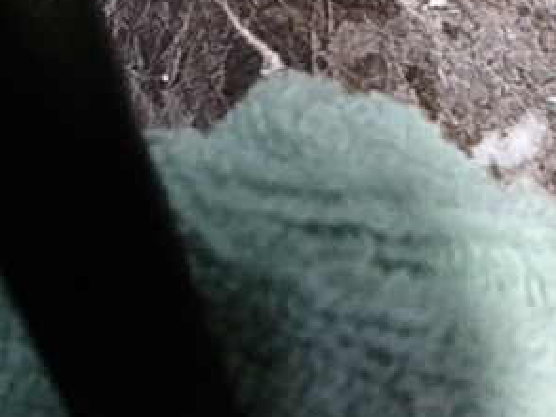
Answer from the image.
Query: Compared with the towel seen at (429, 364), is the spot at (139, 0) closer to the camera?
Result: No.
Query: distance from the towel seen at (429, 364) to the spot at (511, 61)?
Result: 8.4 centimeters.
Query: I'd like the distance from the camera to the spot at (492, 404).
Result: 5.2 centimeters.
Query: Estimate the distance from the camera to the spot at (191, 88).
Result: 14.6 centimeters.
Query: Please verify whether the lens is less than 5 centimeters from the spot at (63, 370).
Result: Yes.
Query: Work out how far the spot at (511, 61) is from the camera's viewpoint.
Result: 11.8 centimeters.
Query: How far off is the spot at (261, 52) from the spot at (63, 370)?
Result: 11.2 centimeters.
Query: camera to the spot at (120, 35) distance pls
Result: 15.4 centimeters.
